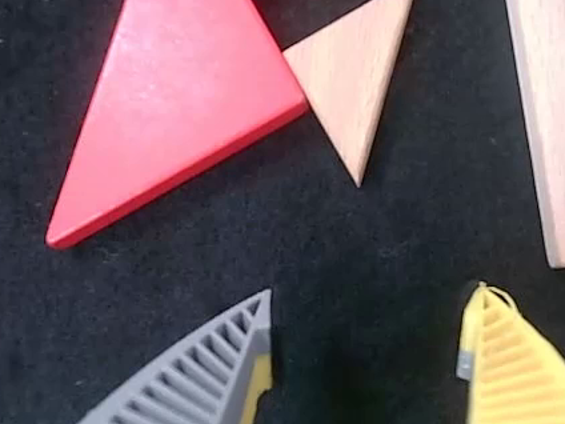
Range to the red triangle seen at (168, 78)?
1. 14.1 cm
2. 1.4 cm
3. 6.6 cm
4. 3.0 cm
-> 1
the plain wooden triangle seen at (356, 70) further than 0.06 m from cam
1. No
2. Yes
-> 2
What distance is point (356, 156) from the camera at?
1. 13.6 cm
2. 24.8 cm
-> 1
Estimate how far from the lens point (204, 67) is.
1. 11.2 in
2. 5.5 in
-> 2
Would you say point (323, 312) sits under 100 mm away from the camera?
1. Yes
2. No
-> 2
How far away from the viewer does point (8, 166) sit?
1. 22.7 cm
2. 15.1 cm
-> 2
